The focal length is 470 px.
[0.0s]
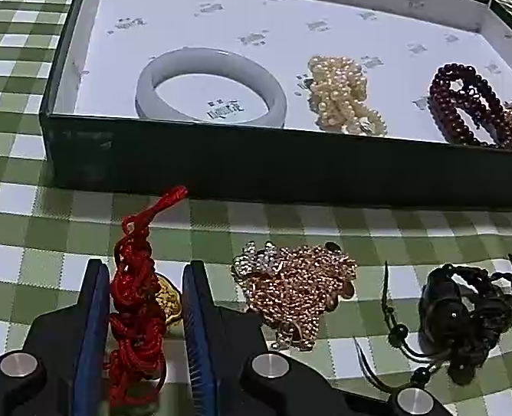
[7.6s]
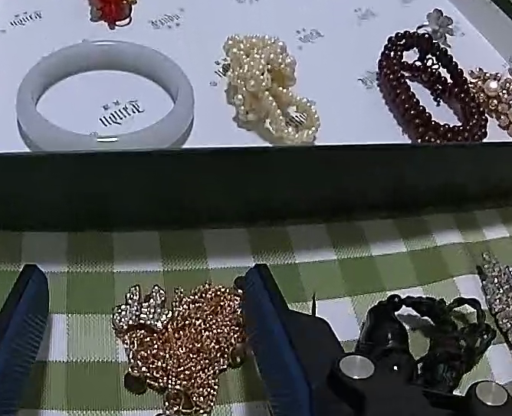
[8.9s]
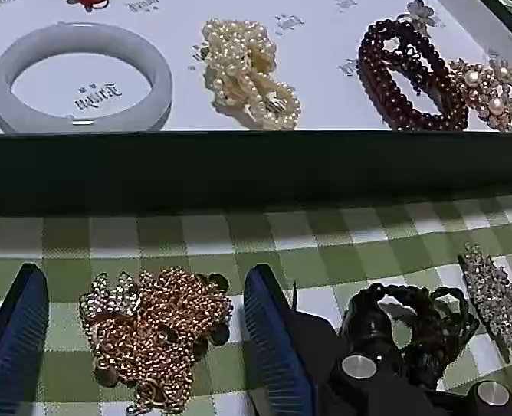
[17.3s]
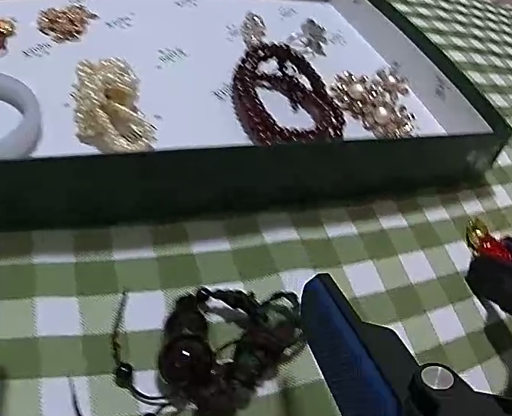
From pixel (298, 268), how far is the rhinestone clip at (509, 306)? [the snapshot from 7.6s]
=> 8.2 centimetres
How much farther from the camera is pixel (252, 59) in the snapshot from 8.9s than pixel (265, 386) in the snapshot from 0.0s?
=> 10.7 centimetres
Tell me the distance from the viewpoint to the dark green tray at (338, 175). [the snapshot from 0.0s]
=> 17.8 centimetres
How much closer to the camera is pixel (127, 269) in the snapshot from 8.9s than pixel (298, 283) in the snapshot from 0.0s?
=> 2.7 centimetres
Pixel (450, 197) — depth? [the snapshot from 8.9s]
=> 18.7 centimetres
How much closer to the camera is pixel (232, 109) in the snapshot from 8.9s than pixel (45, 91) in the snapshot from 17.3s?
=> 2.8 centimetres
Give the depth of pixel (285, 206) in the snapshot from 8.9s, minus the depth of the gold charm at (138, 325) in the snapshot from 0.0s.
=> 5.4 centimetres
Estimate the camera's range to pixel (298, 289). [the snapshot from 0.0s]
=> 15.7 centimetres
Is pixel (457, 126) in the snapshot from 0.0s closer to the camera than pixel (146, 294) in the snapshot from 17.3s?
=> no
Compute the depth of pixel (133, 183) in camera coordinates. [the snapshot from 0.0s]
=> 16.7 centimetres
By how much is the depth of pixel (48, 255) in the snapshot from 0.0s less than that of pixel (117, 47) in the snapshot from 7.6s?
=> 4.3 centimetres
